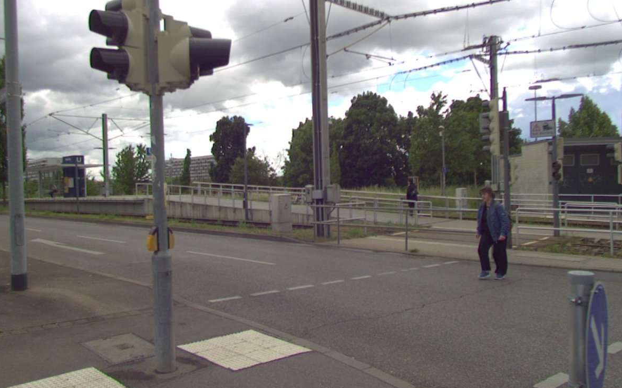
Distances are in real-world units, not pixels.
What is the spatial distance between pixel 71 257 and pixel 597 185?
27.0 meters

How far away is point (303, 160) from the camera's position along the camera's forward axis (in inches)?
2010

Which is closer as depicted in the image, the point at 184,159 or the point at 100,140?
the point at 100,140

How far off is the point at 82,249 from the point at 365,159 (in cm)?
3859

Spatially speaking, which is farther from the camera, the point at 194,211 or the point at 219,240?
the point at 194,211

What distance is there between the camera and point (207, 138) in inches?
2622

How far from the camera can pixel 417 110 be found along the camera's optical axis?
5465cm

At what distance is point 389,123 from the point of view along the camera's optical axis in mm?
51375

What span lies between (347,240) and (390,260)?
4200 millimetres

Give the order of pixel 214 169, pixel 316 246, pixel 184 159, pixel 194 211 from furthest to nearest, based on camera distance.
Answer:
pixel 214 169, pixel 184 159, pixel 194 211, pixel 316 246

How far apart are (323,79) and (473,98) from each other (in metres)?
39.1

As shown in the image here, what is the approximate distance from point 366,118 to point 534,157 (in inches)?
871

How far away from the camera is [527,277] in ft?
30.6

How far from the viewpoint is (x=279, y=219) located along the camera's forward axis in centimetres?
1627

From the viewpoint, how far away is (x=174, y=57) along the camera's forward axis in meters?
3.92

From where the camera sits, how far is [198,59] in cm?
395

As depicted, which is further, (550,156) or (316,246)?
(550,156)

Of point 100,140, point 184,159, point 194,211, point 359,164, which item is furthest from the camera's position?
point 184,159

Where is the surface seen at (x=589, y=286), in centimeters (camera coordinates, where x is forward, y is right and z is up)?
(865, 433, -140)

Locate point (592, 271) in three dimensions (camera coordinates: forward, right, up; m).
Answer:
(9.99, 5.06, -1.36)

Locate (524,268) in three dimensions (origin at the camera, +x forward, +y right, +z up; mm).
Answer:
(10499, 4075, -1373)

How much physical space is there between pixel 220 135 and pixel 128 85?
63320 millimetres

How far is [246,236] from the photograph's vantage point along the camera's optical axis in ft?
51.8
